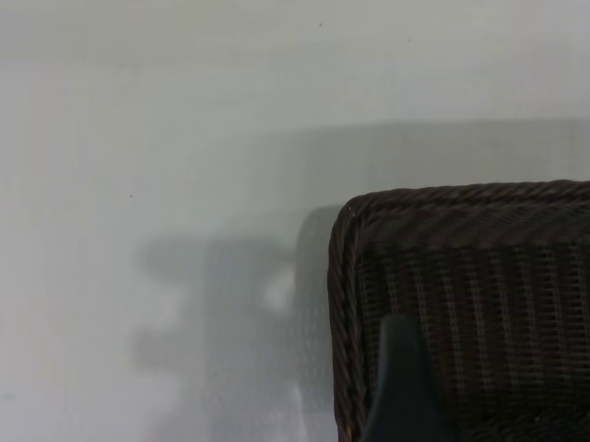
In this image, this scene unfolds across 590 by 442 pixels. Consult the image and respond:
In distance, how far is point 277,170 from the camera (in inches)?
16.94

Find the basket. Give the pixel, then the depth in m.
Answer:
(461,198), 0.339 m

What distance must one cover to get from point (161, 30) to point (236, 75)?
0.065m

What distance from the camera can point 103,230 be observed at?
0.408 metres

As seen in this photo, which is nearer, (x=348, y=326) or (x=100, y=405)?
(x=348, y=326)

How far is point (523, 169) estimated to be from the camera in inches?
17.92

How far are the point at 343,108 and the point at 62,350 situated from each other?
272 millimetres

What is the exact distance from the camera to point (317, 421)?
0.410m

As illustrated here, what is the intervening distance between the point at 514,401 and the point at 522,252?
0.358ft

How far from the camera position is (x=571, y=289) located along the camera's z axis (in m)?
0.431

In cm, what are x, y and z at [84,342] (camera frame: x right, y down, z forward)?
(-15.1, 8.0, 39.7)

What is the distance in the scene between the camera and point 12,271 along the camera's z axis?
39.7cm

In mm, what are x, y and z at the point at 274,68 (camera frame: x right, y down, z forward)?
(-21, -124, 440)

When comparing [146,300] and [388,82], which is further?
[388,82]

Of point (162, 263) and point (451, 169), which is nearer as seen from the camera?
point (162, 263)

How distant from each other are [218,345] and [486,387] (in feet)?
0.643

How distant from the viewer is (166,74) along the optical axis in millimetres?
429

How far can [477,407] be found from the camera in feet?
1.346
